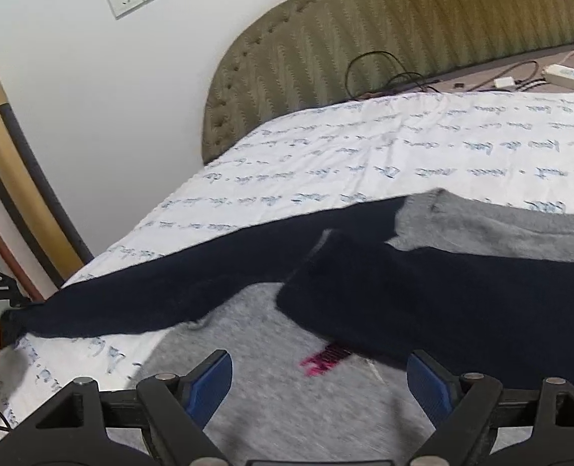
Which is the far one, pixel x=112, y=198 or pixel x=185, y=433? Pixel x=112, y=198
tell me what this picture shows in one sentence a grey and navy long-sleeved top is spread out on a bed with a white patterned sheet, with gripper fingers at the bottom of the view.
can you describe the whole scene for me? a top with a grey body and dark navy sleeves lies on a white sheet with small purplish flowers, and there's a reddish-pink mark on the grey fabric. behind it is an olive-brown headboard with some dark cables and a white plug-like item near it. dark gripper fingers with blue pads poke in from the bottom.
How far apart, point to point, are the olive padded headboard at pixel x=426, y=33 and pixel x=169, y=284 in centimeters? 98.3 cm
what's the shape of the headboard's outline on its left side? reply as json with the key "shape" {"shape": "curved"}
